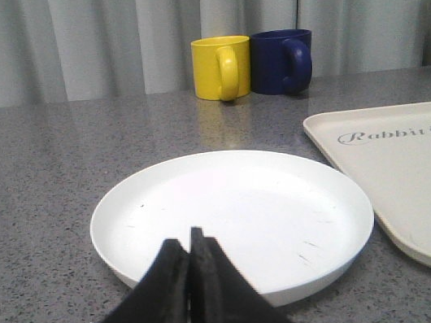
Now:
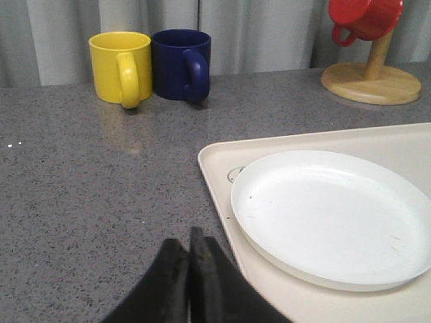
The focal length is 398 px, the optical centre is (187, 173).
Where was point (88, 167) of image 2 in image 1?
[188, 139]
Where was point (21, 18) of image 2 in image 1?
[131, 34]
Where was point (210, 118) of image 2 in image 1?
[312, 104]
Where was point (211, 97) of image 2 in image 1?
[312, 90]
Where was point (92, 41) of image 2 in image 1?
[193, 43]
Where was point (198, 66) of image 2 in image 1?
[299, 52]
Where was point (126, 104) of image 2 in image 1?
[225, 95]
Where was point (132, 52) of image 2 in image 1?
[231, 46]
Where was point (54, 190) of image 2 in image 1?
[156, 154]
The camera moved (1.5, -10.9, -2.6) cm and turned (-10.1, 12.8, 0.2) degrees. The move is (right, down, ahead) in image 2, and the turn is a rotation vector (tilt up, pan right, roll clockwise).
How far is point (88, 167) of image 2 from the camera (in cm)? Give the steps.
Same point in image 1: (188, 139)
Lens distortion: small
Corrected for the turn = (188, 139) rotated by (10.1, -12.8, -0.2) degrees = (96, 65)
Disparity in y = 65 - 167 = -102 px
Pixels from centre = 65 - 173 = -108 px
Depth = (focal length * move down - pixels from centre * move ahead) / disparity = (398 * (-10.9) - (-108) * (-2.6)) / (-102) = (-4338.2 - 280.8) / (-102) = -4619 / (-102) = 45.3 cm
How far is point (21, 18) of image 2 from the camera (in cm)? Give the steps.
Same point in image 1: (131, 34)
Lens distortion: small
Corrected for the turn = (131, 34) rotated by (10.1, -12.8, -0.2) degrees = (25, -63)
Disparity in y = -63 - 18 = -81 px
Pixels from centre = -63 - 173 = -236 px
Depth = (focal length * move down - pixels from centre * move ahead) / disparity = (398 * (-10.9) - (-236) * (-2.6)) / (-81) = (-4338.2 - 613.6) / (-81) = -4951.8 / (-81) = 61.1 cm
